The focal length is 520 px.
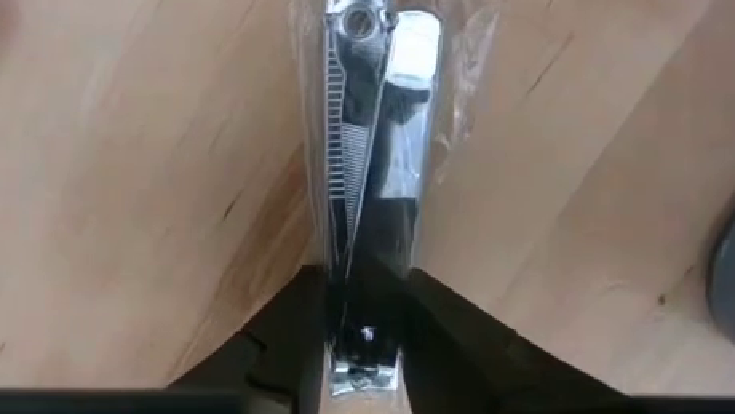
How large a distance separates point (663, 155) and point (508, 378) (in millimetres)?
72

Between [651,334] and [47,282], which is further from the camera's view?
[651,334]

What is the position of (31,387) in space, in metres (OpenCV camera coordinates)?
(-0.074, 0.040, 0.108)

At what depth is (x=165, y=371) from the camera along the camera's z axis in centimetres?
11.1

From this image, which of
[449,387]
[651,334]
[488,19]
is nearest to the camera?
[449,387]

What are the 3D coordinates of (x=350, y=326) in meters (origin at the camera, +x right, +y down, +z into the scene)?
(-0.003, 0.023, 0.100)

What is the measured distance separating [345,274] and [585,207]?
0.175 ft

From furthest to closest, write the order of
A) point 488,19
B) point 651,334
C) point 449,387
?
point 651,334, point 488,19, point 449,387

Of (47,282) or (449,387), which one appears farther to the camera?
(47,282)

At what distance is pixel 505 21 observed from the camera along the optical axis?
0.100m

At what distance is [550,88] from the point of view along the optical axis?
0.343 ft

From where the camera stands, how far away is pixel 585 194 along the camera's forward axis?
0.112 metres

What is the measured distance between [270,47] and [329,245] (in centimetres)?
3.9

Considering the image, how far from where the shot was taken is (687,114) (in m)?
0.110

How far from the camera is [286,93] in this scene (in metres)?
0.097

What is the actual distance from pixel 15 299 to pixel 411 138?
8.7 cm

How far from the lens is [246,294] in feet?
0.353

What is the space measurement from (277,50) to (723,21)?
0.087m

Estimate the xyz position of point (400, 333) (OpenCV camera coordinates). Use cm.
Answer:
(0.6, 2.4, 10.2)

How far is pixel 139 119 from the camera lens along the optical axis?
95mm

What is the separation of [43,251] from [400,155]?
74 mm

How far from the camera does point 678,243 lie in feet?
0.388

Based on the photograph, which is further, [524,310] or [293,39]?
[524,310]
